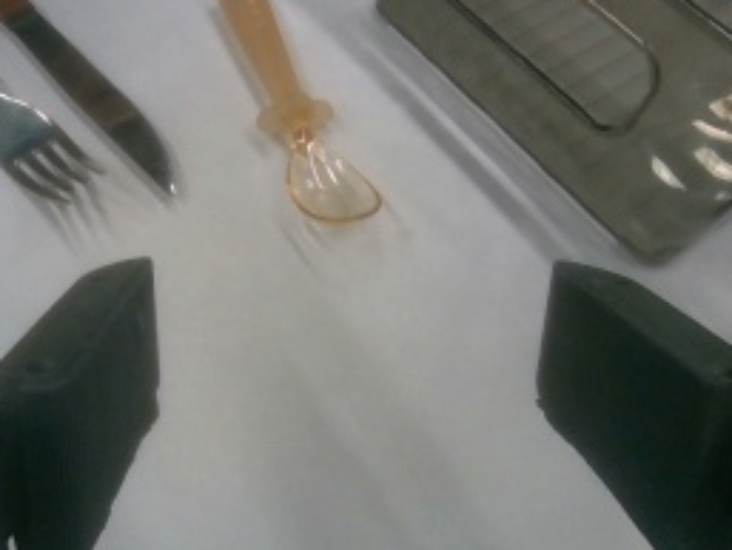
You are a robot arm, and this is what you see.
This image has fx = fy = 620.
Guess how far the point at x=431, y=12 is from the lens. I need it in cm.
Close to 22.4cm.
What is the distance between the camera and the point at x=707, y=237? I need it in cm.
Approximately 21.7cm.
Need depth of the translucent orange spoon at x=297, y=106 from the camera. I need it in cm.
21.2cm, roughly.
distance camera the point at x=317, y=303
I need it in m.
0.190m from the camera.
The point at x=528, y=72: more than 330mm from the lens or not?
no
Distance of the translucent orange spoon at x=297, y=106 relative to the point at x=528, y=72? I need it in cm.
The distance is about 7.6cm.
